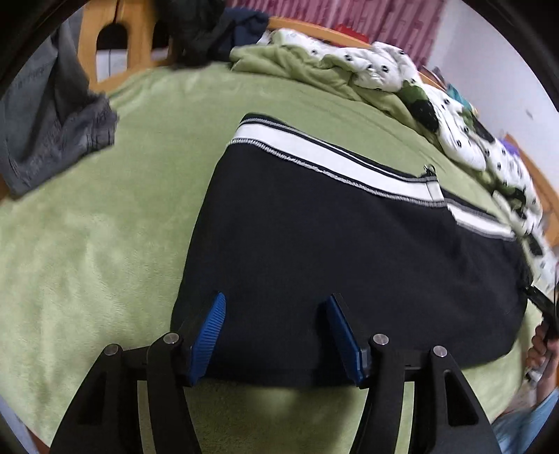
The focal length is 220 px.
does the spot at pixel (271, 225) sit further than 7 cm away from the lens yes
I want to know how far the spot at pixel (164, 411) is from the camera. In centimeters, please. Answer in a sentence. I'd estimate 3.8 cm.
From the spot at pixel (364, 243), how far is the spot at pixel (138, 94), in centimeters? Tell me briefly. Straight line: 53.0 cm.
nearer the camera? the spot at pixel (394, 276) or the spot at pixel (427, 205)
Tell me briefly. The spot at pixel (394, 276).
If I'm looking through this camera, how far away is the spot at pixel (364, 243), in centimeters? Tell me briefly. Roughly 16.2 cm.
